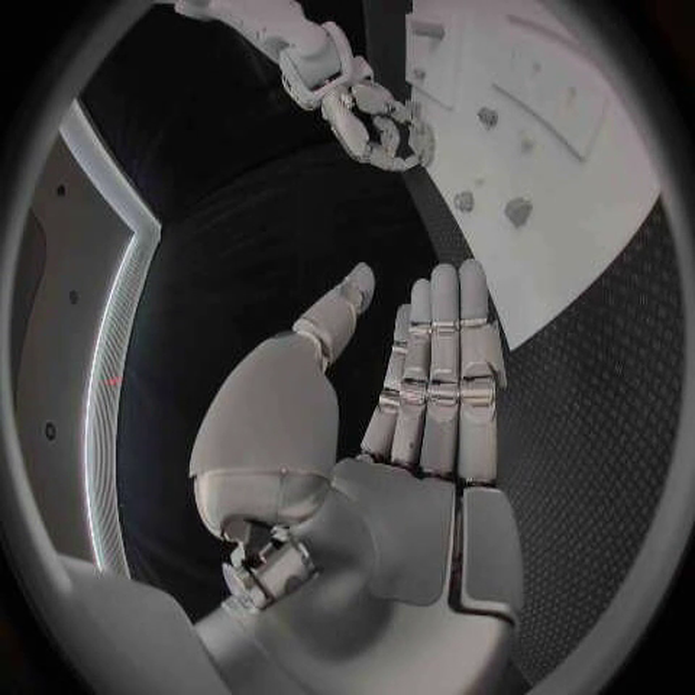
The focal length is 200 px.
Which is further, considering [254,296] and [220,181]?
[220,181]

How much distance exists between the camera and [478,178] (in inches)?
6.44

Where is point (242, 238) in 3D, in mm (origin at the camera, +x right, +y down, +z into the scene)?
(-624, -507, 995)

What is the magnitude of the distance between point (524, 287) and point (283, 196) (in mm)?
1329

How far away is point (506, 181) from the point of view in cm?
13.4

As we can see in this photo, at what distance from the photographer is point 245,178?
130.5cm

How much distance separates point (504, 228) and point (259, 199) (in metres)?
1.43

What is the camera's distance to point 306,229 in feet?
3.04

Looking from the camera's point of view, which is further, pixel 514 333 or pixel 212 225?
pixel 212 225

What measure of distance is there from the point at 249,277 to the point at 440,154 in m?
0.88

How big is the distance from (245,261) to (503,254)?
106.2cm

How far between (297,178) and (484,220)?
1.36 meters

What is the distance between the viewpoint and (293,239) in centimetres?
91.3

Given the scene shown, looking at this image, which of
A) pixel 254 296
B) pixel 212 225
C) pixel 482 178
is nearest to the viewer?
pixel 482 178

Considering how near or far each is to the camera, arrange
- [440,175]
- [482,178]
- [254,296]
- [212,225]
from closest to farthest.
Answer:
[482,178]
[440,175]
[254,296]
[212,225]

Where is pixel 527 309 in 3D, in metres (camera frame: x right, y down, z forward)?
(0.178, -0.030, 0.150)

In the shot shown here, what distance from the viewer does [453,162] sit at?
212 mm

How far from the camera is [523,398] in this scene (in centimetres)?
17.1

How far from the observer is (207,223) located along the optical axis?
1.16 m

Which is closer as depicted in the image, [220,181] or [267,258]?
[267,258]

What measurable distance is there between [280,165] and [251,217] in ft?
1.86

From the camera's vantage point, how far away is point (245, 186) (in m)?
1.25

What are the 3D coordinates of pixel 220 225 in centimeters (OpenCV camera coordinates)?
(-89.5, -67.7, 111.1)
